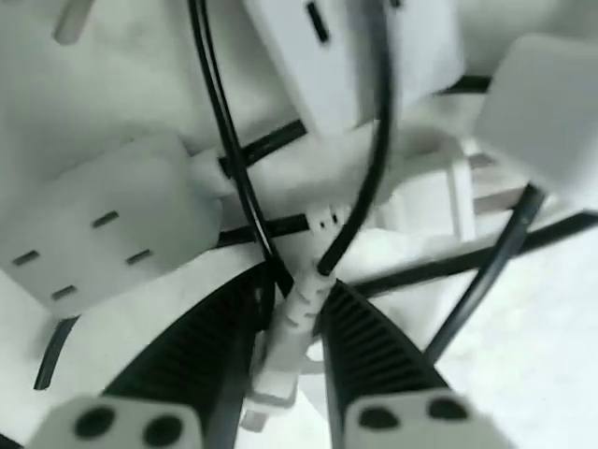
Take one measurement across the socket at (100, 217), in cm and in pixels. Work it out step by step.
True size ≈ 3.2 cm
Edges: (74, 168), (136, 285)
Size in pixels = √((136 − 74)² + (285 − 168)²) = 132 px
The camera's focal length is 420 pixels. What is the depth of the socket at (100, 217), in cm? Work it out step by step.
Depth = focal length × true size ÷ size in pixels = 420 × 3.2 ÷ 132 = 10.2 cm
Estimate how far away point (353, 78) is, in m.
0.07
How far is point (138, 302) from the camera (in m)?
0.14
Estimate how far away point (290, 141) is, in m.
0.10
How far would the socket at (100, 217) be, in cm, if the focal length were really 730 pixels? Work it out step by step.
Depth = focal length × true size ÷ size in pixels = 730 × 3.2 ÷ 132 = 17.7 cm
